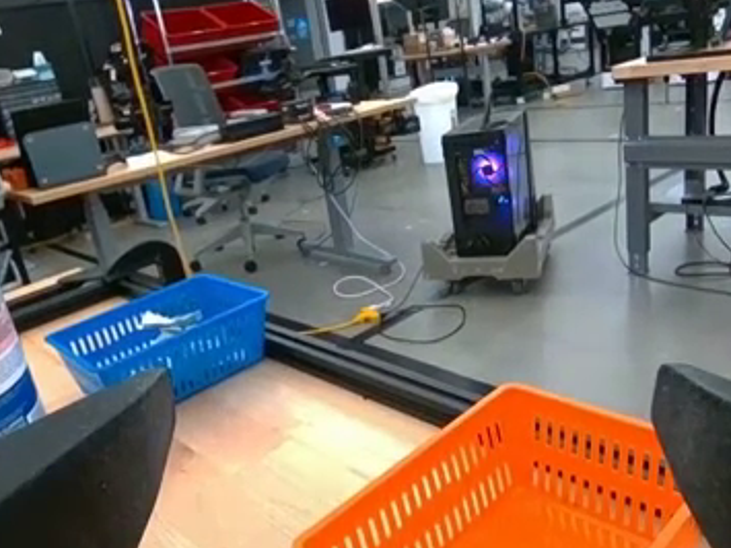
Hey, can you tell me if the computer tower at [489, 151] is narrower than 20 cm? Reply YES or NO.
NO
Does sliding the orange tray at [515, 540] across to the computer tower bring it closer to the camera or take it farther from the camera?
farther
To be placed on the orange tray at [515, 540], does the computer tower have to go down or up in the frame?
down
